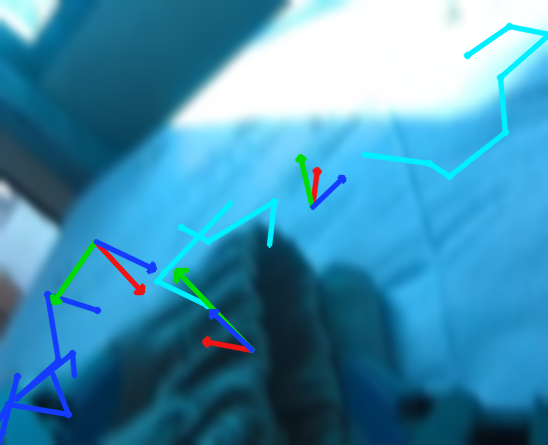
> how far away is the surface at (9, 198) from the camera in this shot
I'd estimate 379.3 cm.
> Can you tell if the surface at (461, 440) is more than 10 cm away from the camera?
no
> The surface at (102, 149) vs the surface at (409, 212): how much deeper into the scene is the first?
About 140.8 cm.
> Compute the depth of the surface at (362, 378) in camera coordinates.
It's about 11.7 cm away.
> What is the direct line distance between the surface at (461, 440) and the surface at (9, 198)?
roughly 426.3 cm
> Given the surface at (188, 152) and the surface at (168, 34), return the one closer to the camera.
Pretty sure it's the surface at (188, 152).
